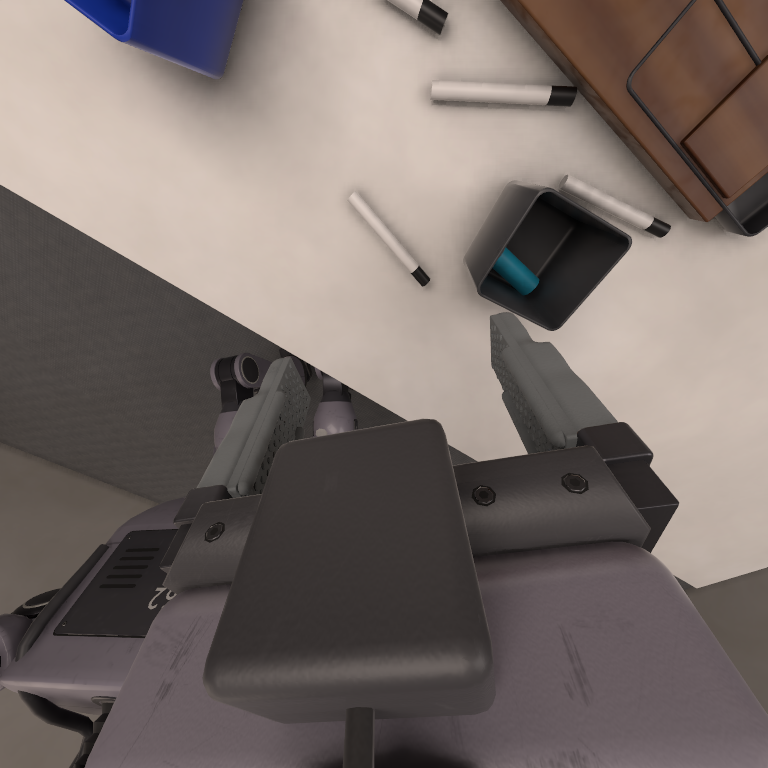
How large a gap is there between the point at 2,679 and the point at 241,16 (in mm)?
813

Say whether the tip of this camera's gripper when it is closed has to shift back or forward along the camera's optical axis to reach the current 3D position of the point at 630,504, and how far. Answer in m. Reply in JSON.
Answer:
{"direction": "back", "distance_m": 0.100}

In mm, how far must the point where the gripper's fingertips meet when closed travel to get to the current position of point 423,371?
345

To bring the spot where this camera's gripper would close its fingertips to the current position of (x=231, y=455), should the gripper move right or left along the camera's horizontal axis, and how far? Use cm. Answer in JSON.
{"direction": "left", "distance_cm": 5.5}

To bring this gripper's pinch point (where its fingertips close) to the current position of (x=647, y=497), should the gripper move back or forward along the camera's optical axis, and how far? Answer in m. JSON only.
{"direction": "back", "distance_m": 0.090}

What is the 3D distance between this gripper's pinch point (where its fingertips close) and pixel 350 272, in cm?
29.7

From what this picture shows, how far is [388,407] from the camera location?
1.789 ft

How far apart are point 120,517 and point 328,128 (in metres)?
2.538

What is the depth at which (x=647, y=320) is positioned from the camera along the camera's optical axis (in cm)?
42.5

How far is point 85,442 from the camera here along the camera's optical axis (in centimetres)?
183.6

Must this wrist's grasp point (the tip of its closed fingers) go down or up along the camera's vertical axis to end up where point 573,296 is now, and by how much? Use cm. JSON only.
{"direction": "up", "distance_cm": 7.7}

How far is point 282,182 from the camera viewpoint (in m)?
0.364

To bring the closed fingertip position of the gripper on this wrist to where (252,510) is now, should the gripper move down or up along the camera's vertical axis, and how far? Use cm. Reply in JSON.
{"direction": "down", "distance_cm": 4.2}

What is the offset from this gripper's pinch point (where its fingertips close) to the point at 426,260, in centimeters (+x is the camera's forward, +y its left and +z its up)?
(24.4, -5.0, 14.4)

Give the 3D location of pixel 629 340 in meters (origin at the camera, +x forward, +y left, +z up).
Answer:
(0.443, -0.342, 0.061)

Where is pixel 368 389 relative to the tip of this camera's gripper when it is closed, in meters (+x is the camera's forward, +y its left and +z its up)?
(0.368, 0.030, -0.021)

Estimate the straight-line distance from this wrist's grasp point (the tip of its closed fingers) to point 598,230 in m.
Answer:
0.303

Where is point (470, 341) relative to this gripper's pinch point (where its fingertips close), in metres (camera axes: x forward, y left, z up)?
(0.304, -0.121, 0.050)

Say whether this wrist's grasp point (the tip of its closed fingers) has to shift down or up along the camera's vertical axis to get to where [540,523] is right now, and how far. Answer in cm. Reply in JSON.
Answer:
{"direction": "down", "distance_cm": 3.7}

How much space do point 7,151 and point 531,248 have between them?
24.39 inches
